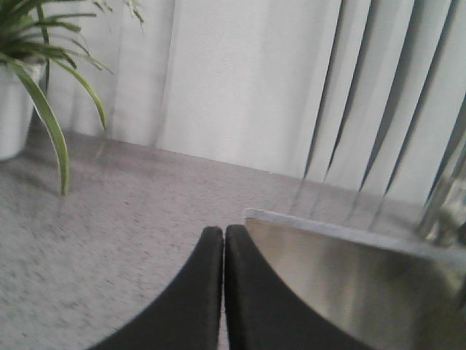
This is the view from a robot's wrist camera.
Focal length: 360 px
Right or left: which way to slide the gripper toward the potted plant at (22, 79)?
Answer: Left
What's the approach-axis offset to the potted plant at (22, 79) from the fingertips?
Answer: 11.8 inches
